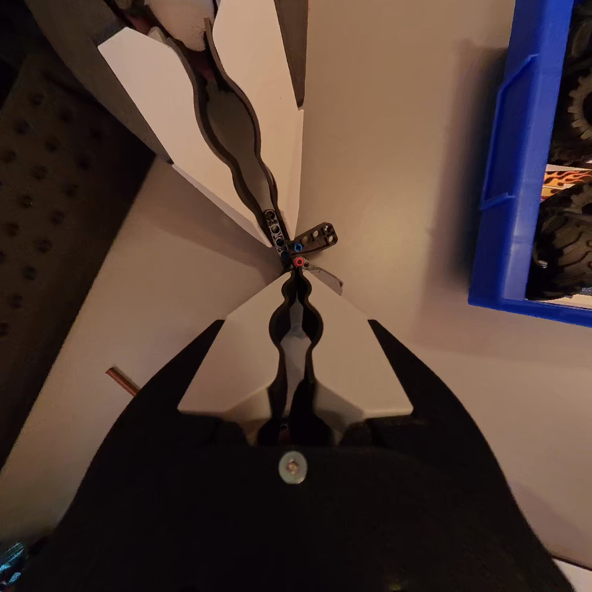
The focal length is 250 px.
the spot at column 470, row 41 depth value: 0.183 metres.
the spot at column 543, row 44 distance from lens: 0.133 metres.
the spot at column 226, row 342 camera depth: 0.084 metres.
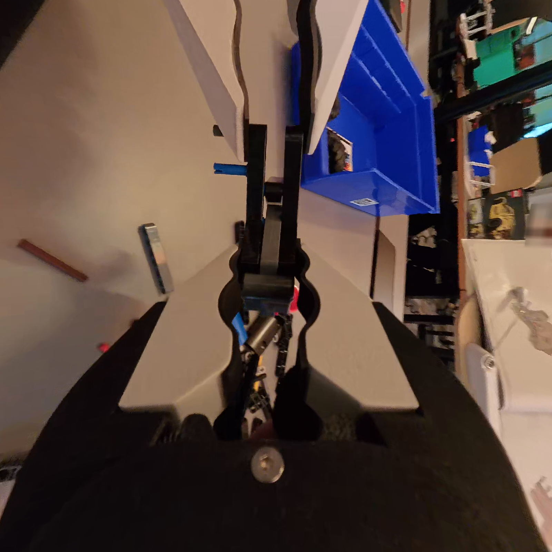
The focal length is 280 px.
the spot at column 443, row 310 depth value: 3.181 metres.
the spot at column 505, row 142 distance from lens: 2.264 metres.
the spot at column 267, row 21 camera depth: 0.330 metres.
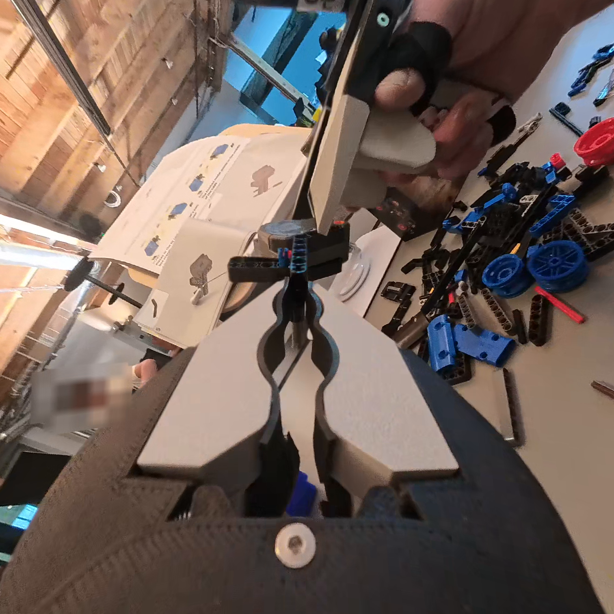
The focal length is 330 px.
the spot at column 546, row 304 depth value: 0.239 metres.
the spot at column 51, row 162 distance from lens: 4.527 metres.
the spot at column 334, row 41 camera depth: 2.074 metres.
